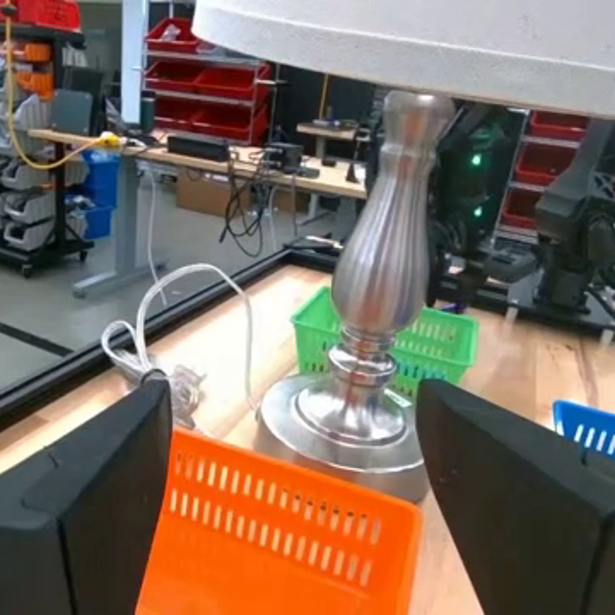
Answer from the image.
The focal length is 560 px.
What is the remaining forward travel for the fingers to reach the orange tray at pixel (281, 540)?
It's 14.1 cm.
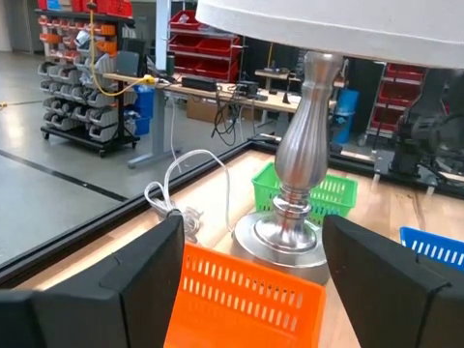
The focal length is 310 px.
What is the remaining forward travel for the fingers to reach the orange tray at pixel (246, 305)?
It's 14.1 cm.
